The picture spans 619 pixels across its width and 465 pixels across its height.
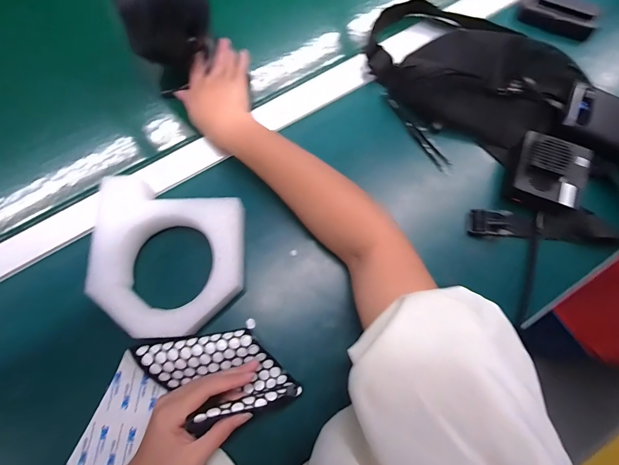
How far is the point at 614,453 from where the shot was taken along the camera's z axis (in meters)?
1.06

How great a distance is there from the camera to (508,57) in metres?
0.43

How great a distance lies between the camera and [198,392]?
10.93 inches

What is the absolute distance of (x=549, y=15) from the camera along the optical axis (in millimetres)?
454

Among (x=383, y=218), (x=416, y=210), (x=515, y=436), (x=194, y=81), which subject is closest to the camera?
(x=515, y=436)

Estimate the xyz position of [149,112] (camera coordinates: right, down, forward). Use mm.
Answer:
(-391, -292, 797)

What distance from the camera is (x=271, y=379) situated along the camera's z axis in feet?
1.09

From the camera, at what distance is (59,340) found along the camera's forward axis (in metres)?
0.37

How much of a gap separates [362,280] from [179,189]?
244 millimetres

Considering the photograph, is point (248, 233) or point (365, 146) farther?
point (365, 146)

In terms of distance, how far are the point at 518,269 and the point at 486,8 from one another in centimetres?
37.3

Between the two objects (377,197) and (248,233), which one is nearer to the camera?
(248,233)

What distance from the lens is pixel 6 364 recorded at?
353mm

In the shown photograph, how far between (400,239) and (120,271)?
11.11 inches

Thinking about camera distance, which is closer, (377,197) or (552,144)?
(552,144)

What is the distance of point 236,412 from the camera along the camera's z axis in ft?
0.92

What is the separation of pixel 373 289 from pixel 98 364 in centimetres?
33.8

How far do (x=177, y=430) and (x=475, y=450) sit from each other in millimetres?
225

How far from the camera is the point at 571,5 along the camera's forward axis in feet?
1.48

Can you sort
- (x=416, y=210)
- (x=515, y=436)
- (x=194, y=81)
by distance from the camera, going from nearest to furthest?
(x=515, y=436)
(x=194, y=81)
(x=416, y=210)

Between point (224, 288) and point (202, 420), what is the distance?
0.373ft

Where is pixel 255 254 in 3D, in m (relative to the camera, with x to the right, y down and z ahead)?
(-0.062, 0.025, 0.375)

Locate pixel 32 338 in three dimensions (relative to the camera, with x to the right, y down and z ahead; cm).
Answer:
(-30.7, 11.8, 36.3)
